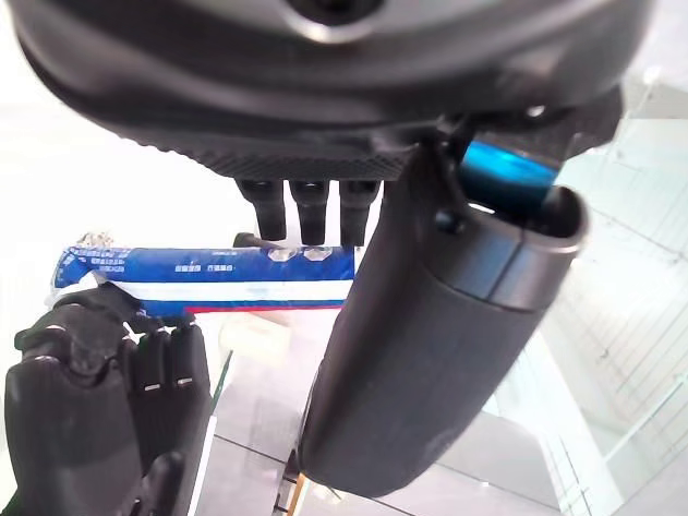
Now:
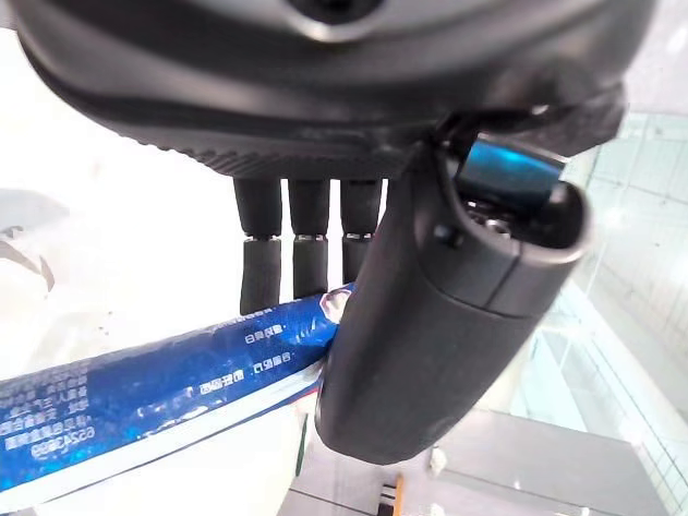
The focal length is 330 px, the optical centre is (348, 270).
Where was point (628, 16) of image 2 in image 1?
on the gripper
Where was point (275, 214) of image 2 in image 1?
on the gripper
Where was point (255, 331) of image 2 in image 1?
moved
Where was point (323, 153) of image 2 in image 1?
on the gripper
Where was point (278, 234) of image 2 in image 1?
moved
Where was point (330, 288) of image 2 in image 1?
moved
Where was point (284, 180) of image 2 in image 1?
on the gripper
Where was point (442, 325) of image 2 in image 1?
on the gripper
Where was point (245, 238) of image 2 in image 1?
moved
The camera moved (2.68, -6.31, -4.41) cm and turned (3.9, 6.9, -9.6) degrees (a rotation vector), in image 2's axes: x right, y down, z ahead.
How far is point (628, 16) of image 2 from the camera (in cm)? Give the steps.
In image 1: it moves with the camera, so can't triangulate
Estimated depth ≈ 4.3 cm
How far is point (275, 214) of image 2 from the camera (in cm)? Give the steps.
In image 1: it moves with the camera, so can't triangulate
Estimated depth ≈ 5.0 cm
